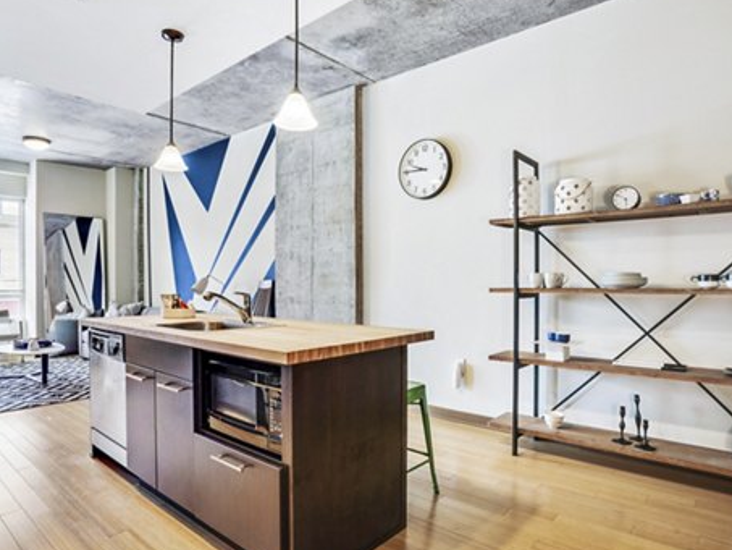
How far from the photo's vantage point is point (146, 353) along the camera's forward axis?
2325mm

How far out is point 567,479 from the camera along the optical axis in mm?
2506

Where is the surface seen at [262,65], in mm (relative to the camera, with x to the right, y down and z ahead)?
(-879, -1783, 3847)

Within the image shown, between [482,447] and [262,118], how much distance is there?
410 cm

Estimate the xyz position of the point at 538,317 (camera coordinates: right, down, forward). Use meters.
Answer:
(1.24, 0.31, 3.18)

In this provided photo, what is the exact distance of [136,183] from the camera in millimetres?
7614

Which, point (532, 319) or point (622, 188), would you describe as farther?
point (532, 319)

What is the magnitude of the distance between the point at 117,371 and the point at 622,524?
273 cm

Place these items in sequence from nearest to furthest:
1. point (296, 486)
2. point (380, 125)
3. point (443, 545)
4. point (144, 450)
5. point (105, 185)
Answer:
point (296, 486) < point (443, 545) < point (144, 450) < point (380, 125) < point (105, 185)

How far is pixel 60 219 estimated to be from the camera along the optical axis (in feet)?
24.0

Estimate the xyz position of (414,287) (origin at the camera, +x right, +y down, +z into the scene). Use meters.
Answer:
(0.42, 0.11, 3.86)

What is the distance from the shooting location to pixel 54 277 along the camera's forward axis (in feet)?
23.8

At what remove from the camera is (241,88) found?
4297 mm

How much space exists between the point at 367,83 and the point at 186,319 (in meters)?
2.70

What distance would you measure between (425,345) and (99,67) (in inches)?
142

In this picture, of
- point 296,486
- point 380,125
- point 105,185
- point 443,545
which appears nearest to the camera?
point 296,486

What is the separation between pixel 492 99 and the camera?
11.2ft

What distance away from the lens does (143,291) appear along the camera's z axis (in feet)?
24.8

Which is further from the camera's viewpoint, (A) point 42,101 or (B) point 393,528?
(A) point 42,101

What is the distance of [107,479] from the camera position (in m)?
2.58

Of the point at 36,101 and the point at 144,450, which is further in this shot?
the point at 36,101

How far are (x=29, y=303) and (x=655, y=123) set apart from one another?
8.43 meters

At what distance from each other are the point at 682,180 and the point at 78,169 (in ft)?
27.3
